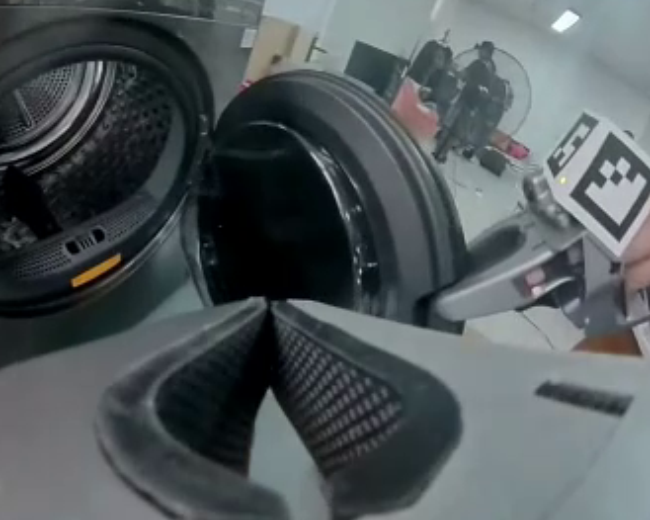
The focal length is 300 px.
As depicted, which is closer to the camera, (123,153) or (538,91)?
(123,153)

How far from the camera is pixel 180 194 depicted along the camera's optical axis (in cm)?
53.0

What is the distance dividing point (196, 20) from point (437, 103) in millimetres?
4634

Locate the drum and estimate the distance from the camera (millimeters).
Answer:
(66,153), 477 millimeters

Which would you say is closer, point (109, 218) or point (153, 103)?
point (153, 103)

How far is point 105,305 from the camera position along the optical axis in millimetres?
511

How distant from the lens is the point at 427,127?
346.3 cm

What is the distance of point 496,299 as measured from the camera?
211 mm

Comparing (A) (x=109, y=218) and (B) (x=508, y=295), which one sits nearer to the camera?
(B) (x=508, y=295)

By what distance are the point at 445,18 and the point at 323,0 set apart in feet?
13.795

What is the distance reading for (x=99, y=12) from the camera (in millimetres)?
162

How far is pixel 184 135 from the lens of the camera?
439mm

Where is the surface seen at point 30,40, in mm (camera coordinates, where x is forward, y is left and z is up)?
(128, 250, 167)

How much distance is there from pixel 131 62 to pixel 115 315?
0.525 metres

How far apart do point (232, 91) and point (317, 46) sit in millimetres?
1700

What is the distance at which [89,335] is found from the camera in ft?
1.741

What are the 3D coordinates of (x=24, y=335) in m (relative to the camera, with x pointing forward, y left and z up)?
(0.369, 0.477, -0.171)

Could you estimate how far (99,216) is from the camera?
0.455 m
